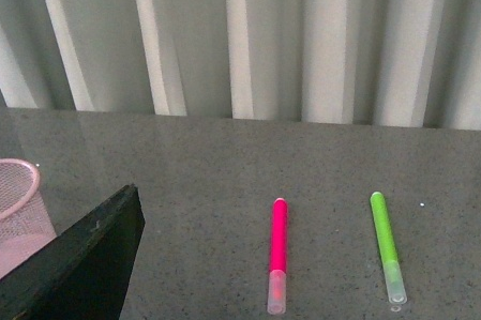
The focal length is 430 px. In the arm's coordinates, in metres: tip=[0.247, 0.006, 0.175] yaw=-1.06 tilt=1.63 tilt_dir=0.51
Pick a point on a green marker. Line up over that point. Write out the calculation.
Green marker: pixel (385, 243)
Going straight down, the gripper lands: below the picture
Gap right in the picture ≈ 0.095 m
Gap up in the picture ≈ 0.237 m
Picture right, in the arm's axes = (cos(yaw), sin(yaw)) = (cos(-1.06), sin(-1.06)) = (0.489, -0.872)
Picture up, in the arm's axes = (-sin(yaw), cos(yaw)) = (0.872, 0.489)
Move = gap right × picture right + gap up × picture up = 0.095 × (0.489, -0.872) + 0.237 × (0.872, 0.489) = (0.253, 0.033) m
Target = tip + move = (0.247, 0.006) + (0.253, 0.033) = (0.500, 0.039) m
Length of the move = √(0.253² + 0.033²) = 0.255 m
Lined up already (within 0.02 m)? 0.255 ≥ 0.02, so no
